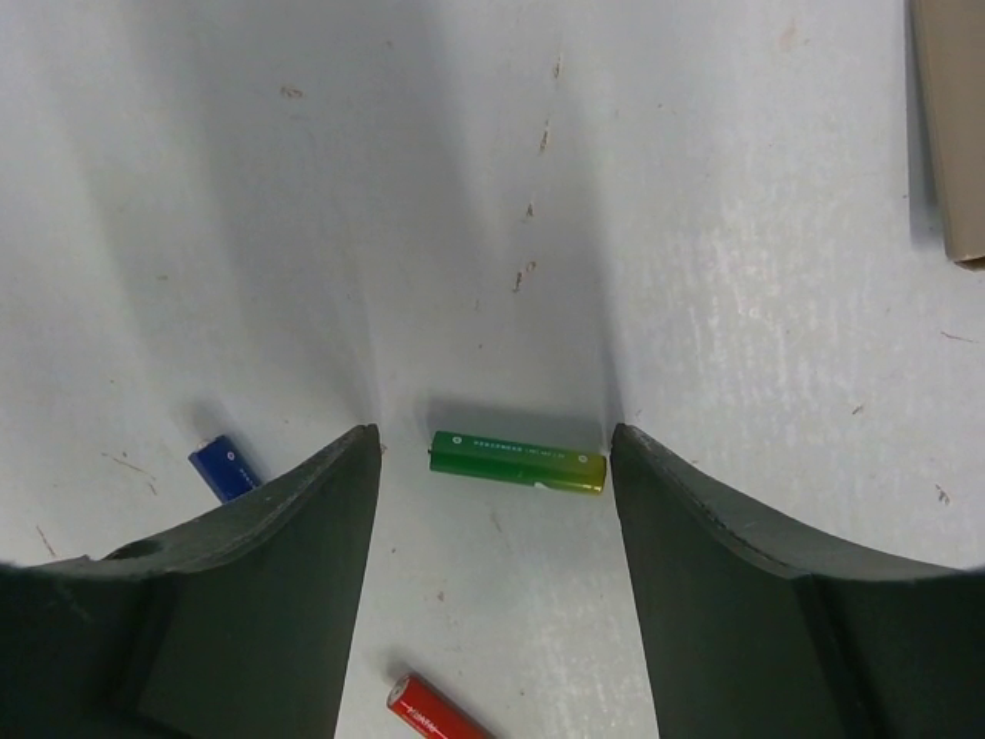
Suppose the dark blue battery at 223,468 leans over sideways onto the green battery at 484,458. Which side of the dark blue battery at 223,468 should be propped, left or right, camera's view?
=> Right
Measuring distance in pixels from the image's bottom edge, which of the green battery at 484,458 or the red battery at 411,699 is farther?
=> The green battery
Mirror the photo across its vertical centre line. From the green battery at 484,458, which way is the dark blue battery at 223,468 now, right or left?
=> Right
